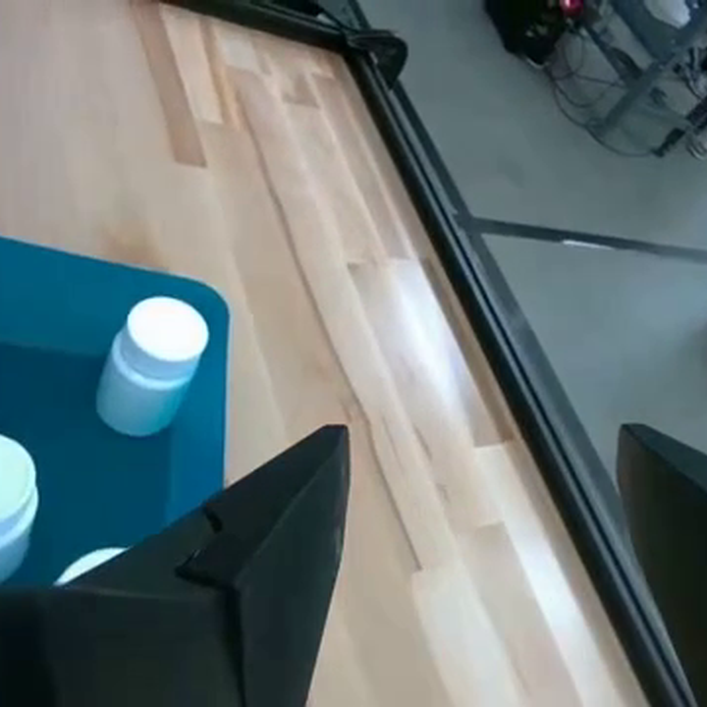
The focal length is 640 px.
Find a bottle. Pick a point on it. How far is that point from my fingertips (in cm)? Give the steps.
Where the fingertips would meet: pixel (498, 460), depth ≈ 10.9 cm
Bottle: pixel (160, 340), depth ≈ 28.4 cm
Forward = object depth - fingertip depth = 28.4 - 10.9 = 17.5 cm
Right of the fingertips ≈ -13.3 cm
Down from the fingertips ≈ -2.3 cm
Straight-line distance = √(forward² + right² + down²) = √(17.5² + (-13.3)² + (-2.3)²) = 22.1 cm
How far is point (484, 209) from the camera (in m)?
2.393
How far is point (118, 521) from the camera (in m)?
0.301
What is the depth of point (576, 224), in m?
2.687
